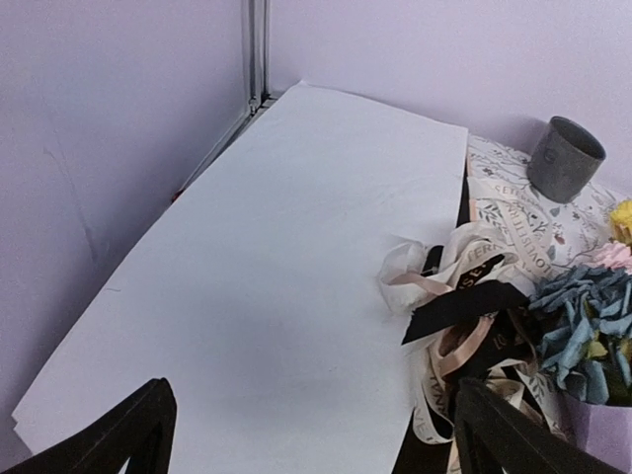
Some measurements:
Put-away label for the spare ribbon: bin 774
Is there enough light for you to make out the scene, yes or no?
Yes
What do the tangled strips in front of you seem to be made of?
Fabric
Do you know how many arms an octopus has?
An octopus has eight arms.
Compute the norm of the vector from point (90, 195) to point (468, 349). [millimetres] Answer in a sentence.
I'd say 317 millimeters.
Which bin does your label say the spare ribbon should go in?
Bin 774
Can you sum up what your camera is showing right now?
I see a large flat white sheet between pale walls, with a tangle of black and pale ribbons, some flowers and a grey cup on the right, and dark gripper tips at the bottom.
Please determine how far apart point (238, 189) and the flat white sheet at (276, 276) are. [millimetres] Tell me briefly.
~111 millimeters
